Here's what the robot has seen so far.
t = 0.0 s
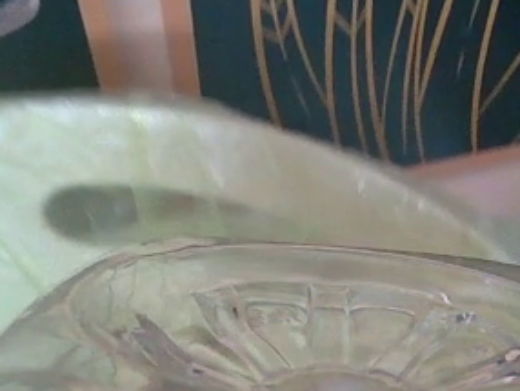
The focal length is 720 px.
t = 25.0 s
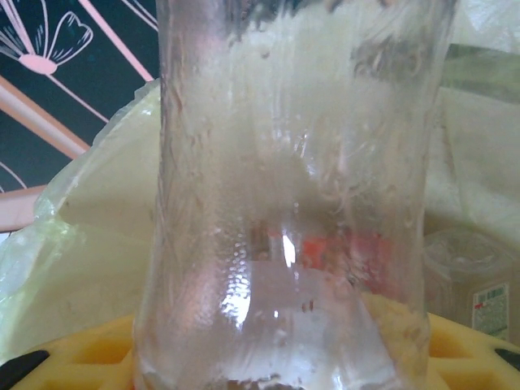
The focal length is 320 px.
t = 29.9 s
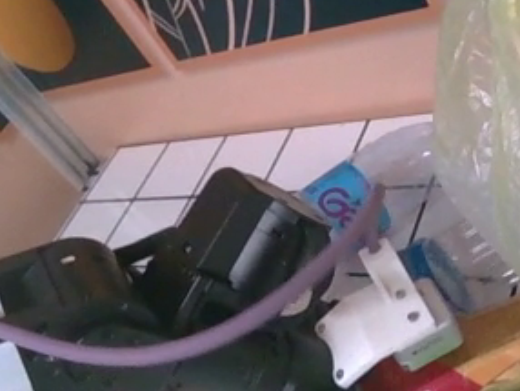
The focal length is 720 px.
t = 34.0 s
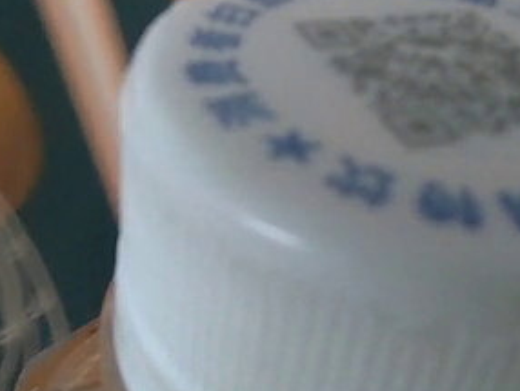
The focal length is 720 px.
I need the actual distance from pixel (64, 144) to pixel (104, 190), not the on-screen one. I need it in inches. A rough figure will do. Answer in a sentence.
The segment joining pixel (64, 144) and pixel (104, 190) has a length of 2in.
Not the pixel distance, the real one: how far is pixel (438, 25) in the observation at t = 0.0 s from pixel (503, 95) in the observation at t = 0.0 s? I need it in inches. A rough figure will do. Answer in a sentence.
Pixel (438, 25) in the observation at t = 0.0 s and pixel (503, 95) in the observation at t = 0.0 s are 3in apart.
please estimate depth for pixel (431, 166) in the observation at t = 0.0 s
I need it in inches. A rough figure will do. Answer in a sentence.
The scene depth at pixel (431, 166) in the observation at t = 0.0 s is 16in.
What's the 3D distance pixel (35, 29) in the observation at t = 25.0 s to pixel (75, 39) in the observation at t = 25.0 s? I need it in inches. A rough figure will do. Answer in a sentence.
Going straight from pixel (35, 29) in the observation at t = 25.0 s to pixel (75, 39) in the observation at t = 25.0 s covers 1in.
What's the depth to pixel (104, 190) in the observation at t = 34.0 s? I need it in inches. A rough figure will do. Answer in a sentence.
The estimated depth of pixel (104, 190) in the observation at t = 34.0 s from the camera is 22in.
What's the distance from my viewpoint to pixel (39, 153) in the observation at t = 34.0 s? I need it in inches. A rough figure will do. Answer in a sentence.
The scene depth at pixel (39, 153) in the observation at t = 34.0 s is 22in.
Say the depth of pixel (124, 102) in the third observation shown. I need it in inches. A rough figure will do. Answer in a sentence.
Looking through the camera, pixel (124, 102) in the third observation shown is about 36in away.
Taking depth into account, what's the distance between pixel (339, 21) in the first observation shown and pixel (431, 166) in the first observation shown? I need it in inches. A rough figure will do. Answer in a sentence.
Pixel (339, 21) in the first observation shown and pixel (431, 166) in the first observation shown sit about 5in from each other.
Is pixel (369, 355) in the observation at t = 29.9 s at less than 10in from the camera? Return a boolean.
False
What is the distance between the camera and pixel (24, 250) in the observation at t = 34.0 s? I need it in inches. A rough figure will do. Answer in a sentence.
Relative to the camera, pixel (24, 250) in the observation at t = 34.0 s sits at a depth of 23in.
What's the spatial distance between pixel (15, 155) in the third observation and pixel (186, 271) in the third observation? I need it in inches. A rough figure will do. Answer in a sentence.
A straight line from pixel (15, 155) in the third observation to pixel (186, 271) in the third observation would be 27in long.
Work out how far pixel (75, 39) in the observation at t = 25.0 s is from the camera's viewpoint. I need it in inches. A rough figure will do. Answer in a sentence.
Pixel (75, 39) in the observation at t = 25.0 s lies at roughly 10in from the camera.
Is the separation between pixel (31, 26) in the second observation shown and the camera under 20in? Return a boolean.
True
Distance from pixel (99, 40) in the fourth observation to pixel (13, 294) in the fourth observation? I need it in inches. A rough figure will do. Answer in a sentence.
The distance of pixel (13, 294) in the fourth observation from pixel (99, 40) in the fourth observation is about 10in.
